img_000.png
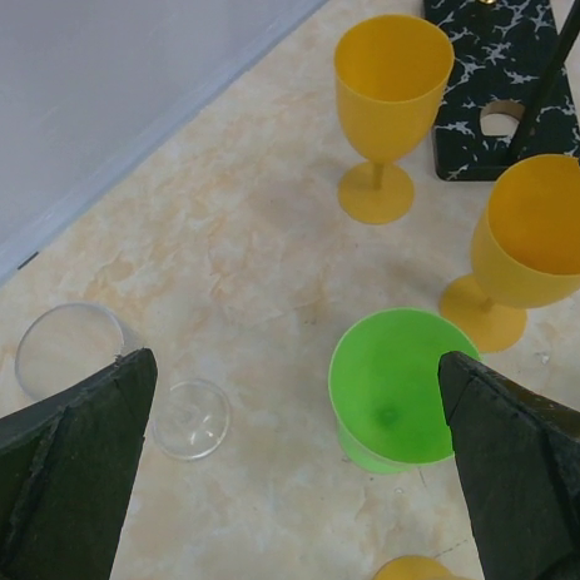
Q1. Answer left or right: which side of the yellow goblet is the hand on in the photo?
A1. Left

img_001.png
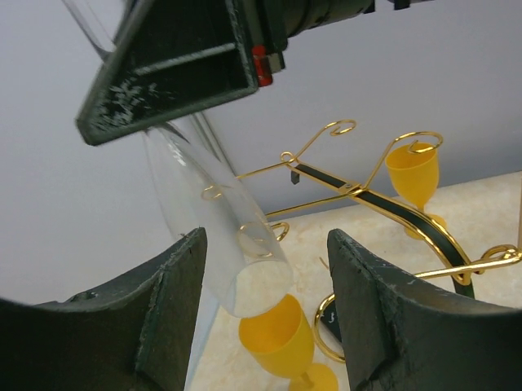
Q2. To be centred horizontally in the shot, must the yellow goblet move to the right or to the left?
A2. Left

